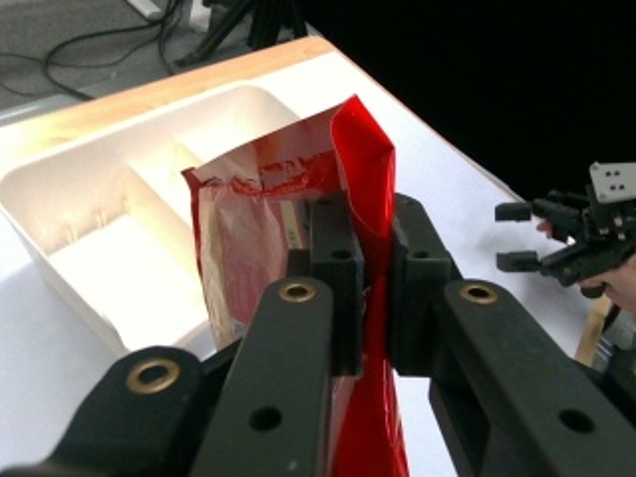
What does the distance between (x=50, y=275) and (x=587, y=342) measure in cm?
54.0

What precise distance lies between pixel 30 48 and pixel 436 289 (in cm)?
161.8

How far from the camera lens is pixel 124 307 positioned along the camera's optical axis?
0.334 m

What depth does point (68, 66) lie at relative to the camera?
4.340ft

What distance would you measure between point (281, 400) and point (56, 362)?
30.9 cm

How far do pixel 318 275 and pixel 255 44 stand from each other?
68.34 inches

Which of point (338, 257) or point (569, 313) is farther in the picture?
point (569, 313)

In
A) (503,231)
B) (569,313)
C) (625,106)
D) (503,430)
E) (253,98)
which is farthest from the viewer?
(625,106)

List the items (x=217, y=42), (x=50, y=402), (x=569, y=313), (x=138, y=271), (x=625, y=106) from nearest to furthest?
(x=50, y=402), (x=138, y=271), (x=569, y=313), (x=625, y=106), (x=217, y=42)

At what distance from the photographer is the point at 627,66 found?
64.8cm

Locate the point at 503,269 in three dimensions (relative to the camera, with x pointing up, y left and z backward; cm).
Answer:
(-3.3, -19.6, -44.7)

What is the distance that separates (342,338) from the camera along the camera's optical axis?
0.087 meters

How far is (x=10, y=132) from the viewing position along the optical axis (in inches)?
16.29

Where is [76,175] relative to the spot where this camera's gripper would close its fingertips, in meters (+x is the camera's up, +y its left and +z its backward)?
(0.040, 0.182, -0.208)

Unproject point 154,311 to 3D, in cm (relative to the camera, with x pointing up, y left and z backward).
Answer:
(-5.7, 12.7, -34.1)

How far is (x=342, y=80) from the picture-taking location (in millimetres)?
619

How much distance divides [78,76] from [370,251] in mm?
1503

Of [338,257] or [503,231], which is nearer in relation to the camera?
[338,257]

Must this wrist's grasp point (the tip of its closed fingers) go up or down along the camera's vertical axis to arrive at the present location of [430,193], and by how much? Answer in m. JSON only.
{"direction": "up", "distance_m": 0.052}

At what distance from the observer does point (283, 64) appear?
0.622 meters

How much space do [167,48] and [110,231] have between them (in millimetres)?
1391

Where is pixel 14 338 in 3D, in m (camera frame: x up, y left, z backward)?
(-0.069, 0.207, -0.300)

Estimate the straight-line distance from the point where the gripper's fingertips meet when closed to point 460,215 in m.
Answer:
0.466

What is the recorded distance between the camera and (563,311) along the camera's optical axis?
507 mm

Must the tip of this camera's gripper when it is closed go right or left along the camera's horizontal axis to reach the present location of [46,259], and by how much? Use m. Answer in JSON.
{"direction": "left", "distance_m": 0.161}

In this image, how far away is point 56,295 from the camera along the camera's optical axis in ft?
1.069
